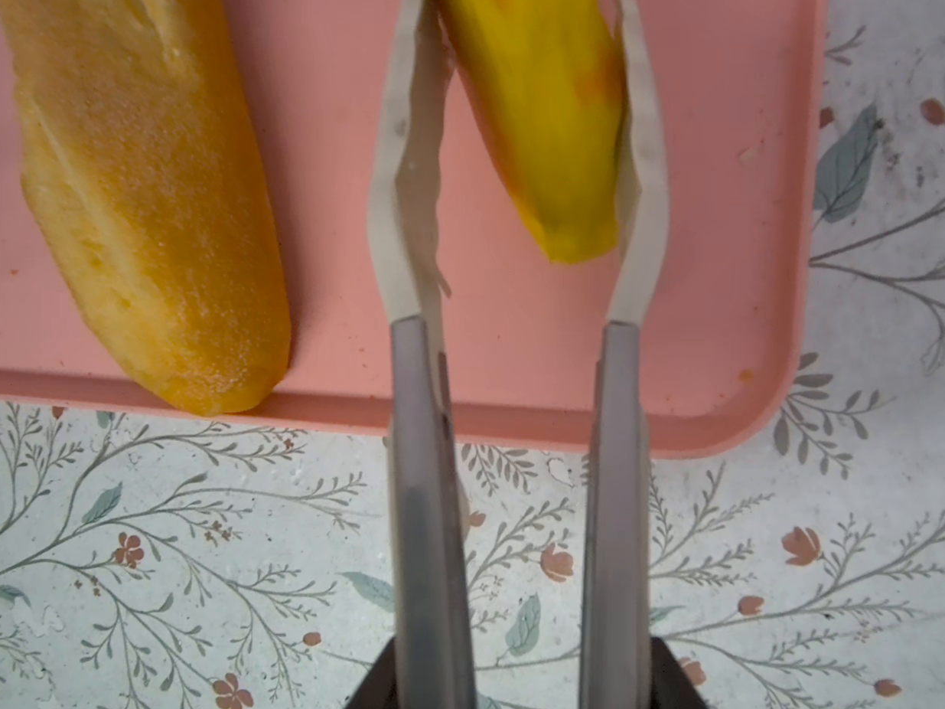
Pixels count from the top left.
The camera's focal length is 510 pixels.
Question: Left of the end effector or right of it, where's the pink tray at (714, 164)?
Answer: Going by the photo, right.

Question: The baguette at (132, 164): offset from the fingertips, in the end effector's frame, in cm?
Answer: Shift 11.0 centimetres to the left, 7.1 centimetres up and 9.5 centimetres forward.

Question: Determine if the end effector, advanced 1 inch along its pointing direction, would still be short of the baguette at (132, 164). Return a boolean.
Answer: True

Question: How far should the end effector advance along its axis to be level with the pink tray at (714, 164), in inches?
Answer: The pink tray at (714, 164) is 4.3 inches ahead.

